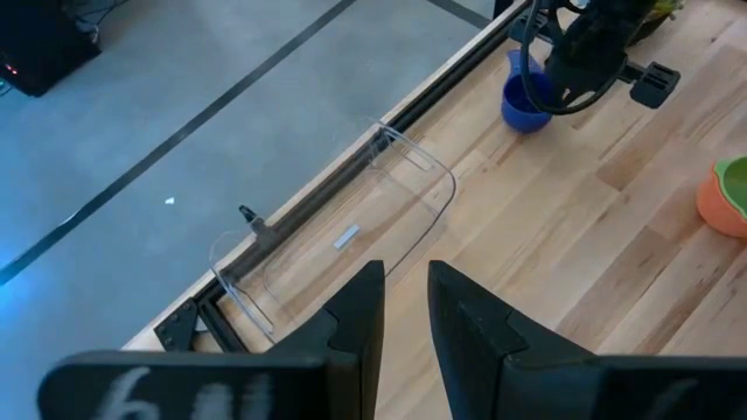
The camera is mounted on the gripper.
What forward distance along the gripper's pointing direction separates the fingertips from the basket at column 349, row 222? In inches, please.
15.3
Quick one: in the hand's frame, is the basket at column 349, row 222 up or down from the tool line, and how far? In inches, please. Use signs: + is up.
-5.2
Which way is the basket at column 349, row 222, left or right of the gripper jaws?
left
